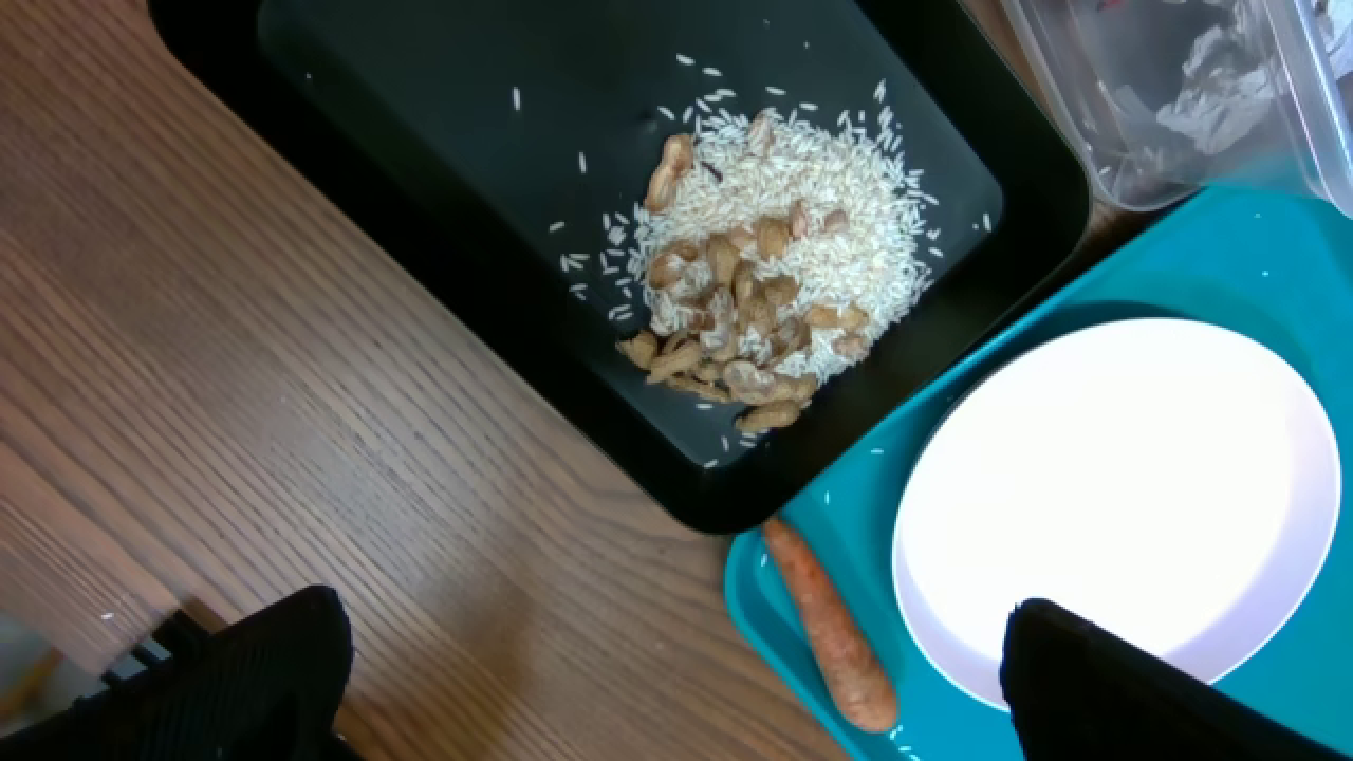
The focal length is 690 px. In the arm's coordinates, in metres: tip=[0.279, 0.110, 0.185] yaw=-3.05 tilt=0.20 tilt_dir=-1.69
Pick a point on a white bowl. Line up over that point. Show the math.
White bowl: at (1125, 483)
Spot straight below the gripper: (656, 348)
Error right in the image ≈ 0.205 m
Error up in the image ≈ -0.060 m
Image right, in the arm's axes = (cos(yaw), sin(yaw)) = (cos(-3.05), sin(-3.05)) = (-0.996, -0.091)
Image up, in the arm's axes = (-sin(yaw), cos(yaw)) = (0.091, -0.996)
Move = error right × image right + error up × image up = 0.205 × (-0.996, -0.091) + (-0.060) × (0.091, -0.996) = (-0.210, 0.041) m
Goal = tip + move = (0.279, 0.110) + (-0.210, 0.041) = (0.069, 0.151) m
Length of the move = √((-0.210)² + 0.041²) = 0.214 m
Lined up already (within 0.02 m)? 0.214 ≥ 0.02, so no
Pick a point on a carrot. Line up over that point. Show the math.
Carrot: at (853, 669)
Spot straight below the gripper: (656, 348)
Error right in the image ≈ 0.084 m
Error up in the image ≈ -0.136 m
Image right, in the arm's axes = (cos(yaw), sin(yaw)) = (cos(-3.05), sin(-3.05)) = (-0.996, -0.091)
Image up, in the arm's axes = (-sin(yaw), cos(yaw)) = (0.091, -0.996)
Move = error right × image right + error up × image up = 0.084 × (-0.996, -0.091) + (-0.136) × (0.091, -0.996) = (-0.096, 0.128) m
Goal = tip + move = (0.279, 0.110) + (-0.096, 0.128) = (0.183, 0.238) m
Length of the move = √((-0.096)² + 0.128²) = 0.160 m
Lined up already (within 0.02 m)? 0.160 ≥ 0.02, so no
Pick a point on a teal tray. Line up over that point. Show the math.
Teal tray: at (1242, 265)
Spot straight below the gripper: (656, 348)
Error right in the image ≈ 0.235 m
Error up in the image ≈ 0.035 m
Image right, in the arm's axes = (cos(yaw), sin(yaw)) = (cos(-3.05), sin(-3.05)) = (-0.996, -0.091)
Image up, in the arm's axes = (-sin(yaw), cos(yaw)) = (0.091, -0.996)
Move = error right × image right + error up × image up = 0.235 × (-0.996, -0.091) + 0.035 × (0.091, -0.996) = (-0.231, -0.056) m
Goal = tip + move = (0.279, 0.110) + (-0.231, -0.056) = (0.048, 0.054) m
Length of the move = √((-0.231)² + (-0.056)²) = 0.238 m
Lined up already (within 0.02 m)? 0.238 ≥ 0.02, so no
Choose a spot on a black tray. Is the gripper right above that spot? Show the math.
Black tray: at (368, 83)
Spot straight below the gripper: (656, 348)
Error right in the image ≈ -0.105 m
Error up in the image ≈ 0.096 m
Image right, in the arm's axes = (cos(yaw), sin(yaw)) = (cos(-3.05), sin(-3.05)) = (-0.996, -0.091)
Image up, in the arm's axes = (-sin(yaw), cos(yaw)) = (0.091, -0.996)
Move = error right × image right + error up × image up = -0.105 × (-0.996, -0.091) + 0.096 × (0.091, -0.996) = (0.113, -0.086) m
Goal = tip + move = (0.279, 0.110) + (0.113, -0.086) = (0.392, 0.024) m
Length of the move = √(0.113² + (-0.086)²) = 0.142 m
Lined up (within 0.02 m)? 0.142 ≥ 0.02, so no
